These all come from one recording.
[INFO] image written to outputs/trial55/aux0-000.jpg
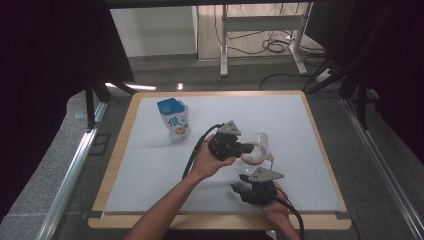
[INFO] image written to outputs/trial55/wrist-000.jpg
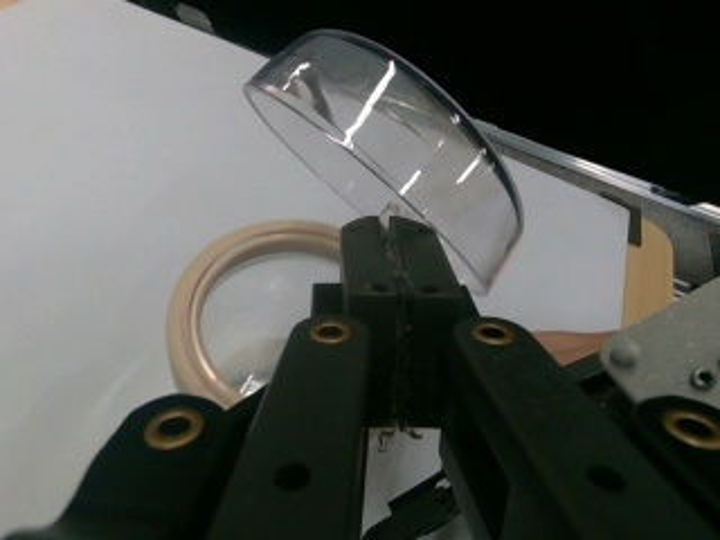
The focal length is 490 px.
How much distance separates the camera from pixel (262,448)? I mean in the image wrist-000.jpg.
5.5 cm
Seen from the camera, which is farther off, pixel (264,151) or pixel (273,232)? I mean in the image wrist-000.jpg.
pixel (264,151)
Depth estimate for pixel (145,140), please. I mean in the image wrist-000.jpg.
31.6 cm
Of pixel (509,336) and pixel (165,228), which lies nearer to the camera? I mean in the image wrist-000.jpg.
pixel (509,336)
